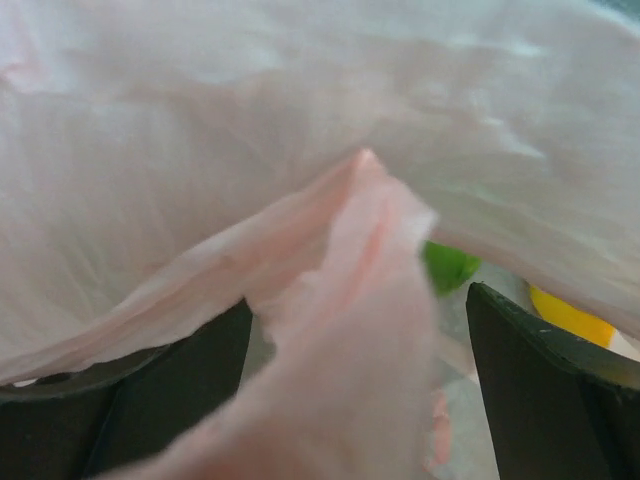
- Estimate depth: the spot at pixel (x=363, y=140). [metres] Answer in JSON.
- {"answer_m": 0.198}
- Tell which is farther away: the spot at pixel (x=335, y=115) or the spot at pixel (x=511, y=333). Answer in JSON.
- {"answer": "spot at pixel (x=335, y=115)"}
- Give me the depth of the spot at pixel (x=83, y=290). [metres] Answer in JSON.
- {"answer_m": 0.193}
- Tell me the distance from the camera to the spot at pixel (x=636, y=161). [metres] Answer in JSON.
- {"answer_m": 0.197}
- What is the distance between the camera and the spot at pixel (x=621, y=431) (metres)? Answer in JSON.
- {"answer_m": 0.057}
